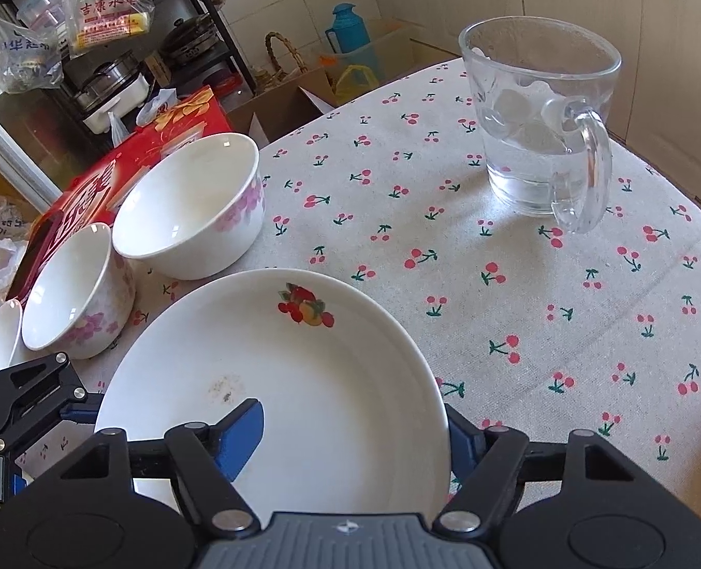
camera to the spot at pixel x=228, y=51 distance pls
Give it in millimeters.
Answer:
About 1068 millimeters from the camera.
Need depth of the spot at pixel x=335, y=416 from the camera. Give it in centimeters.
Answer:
It's roughly 14.9 centimeters from the lens.
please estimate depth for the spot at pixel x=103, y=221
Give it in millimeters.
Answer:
Approximately 417 millimeters.
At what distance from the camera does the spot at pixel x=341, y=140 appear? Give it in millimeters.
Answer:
The camera is 291 millimeters from the spot at pixel x=341, y=140.
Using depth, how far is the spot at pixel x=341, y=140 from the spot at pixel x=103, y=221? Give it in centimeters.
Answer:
33.4 centimeters
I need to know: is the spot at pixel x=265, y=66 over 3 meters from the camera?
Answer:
Nope.
